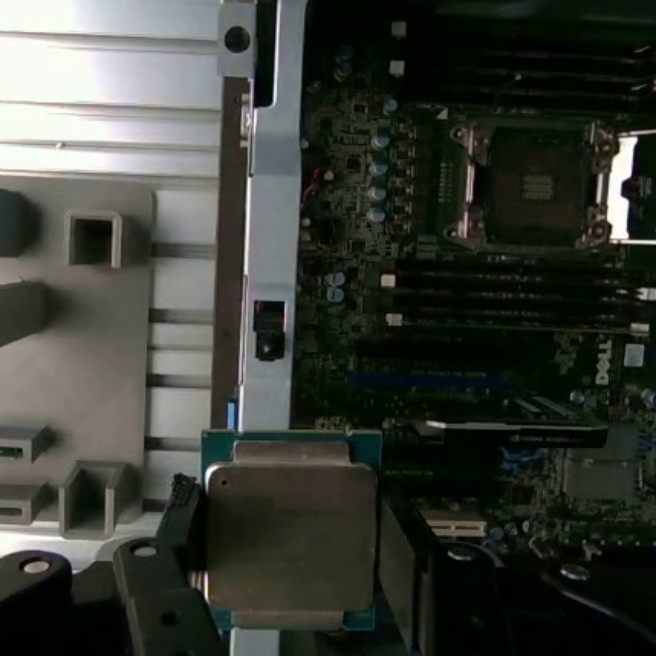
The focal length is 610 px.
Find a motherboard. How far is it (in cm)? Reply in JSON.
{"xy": [523, 257], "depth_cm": 34.9}
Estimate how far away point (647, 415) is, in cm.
35.9
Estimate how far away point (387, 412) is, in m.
0.297
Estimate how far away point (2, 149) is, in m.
0.353
